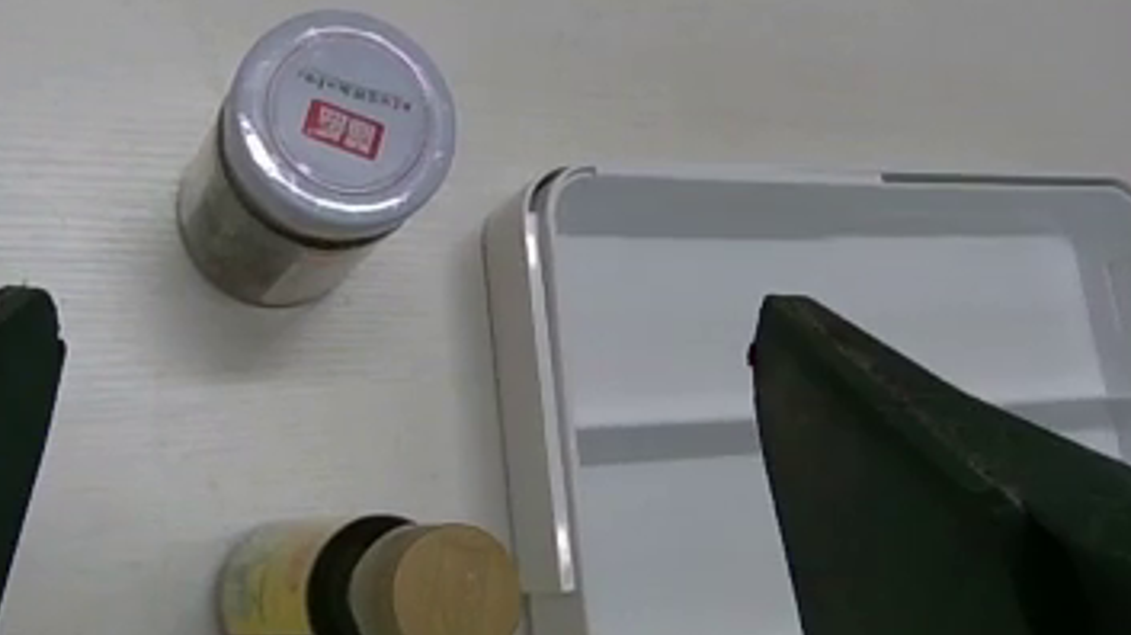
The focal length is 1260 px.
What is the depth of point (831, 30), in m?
0.523
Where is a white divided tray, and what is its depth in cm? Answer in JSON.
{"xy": [1026, 287], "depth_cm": 50.9}
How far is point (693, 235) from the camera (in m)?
0.458
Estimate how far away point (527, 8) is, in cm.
47.5
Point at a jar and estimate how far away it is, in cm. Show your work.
Pixel: (328, 142)
Edges: (219, 114), (411, 210)
Size in the image = √((411 − 219)² + (210 − 114)²) = 215 px
True size ≈ 5.5 cm
Depth = focal length × true size ÷ size in the image = 1260 × 5.5 ÷ 215 = 32.2 cm
